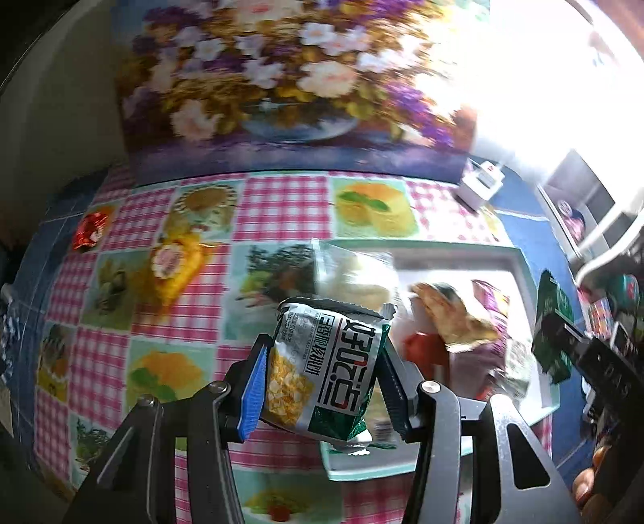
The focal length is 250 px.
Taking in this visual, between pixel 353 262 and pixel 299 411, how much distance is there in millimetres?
152

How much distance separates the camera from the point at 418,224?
1.027 feet

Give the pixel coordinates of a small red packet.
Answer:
(89, 232)

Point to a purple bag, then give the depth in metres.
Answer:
[489,298], 0.222 metres

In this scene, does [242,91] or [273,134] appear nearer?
[242,91]

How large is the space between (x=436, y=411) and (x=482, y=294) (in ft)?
0.729

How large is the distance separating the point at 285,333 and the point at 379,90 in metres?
0.335

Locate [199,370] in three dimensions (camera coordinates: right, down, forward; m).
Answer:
(-0.122, 0.095, 0.215)

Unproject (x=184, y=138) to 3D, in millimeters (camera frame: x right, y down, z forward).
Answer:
(-214, -215, 299)

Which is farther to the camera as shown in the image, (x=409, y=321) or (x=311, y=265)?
(x=311, y=265)

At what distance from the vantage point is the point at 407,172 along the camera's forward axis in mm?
356

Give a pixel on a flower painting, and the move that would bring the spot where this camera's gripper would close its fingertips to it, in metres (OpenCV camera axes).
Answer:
(290, 81), offset (-0.041, -0.296, 0.122)

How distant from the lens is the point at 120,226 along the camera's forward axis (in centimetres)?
30.1

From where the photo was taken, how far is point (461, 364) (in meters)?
0.222

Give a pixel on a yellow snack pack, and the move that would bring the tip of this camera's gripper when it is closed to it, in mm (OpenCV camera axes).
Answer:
(175, 262), offset (-156, -50, 102)

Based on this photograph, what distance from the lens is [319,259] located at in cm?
23.6

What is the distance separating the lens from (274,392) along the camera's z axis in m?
0.096

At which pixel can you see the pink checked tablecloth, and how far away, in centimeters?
(282, 206), 31.8 centimeters

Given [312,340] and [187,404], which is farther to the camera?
[312,340]

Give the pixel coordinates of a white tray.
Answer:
(455, 258)

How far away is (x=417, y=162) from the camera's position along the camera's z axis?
13.41 inches

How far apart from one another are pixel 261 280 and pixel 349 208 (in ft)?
0.495

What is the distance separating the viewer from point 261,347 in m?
0.099
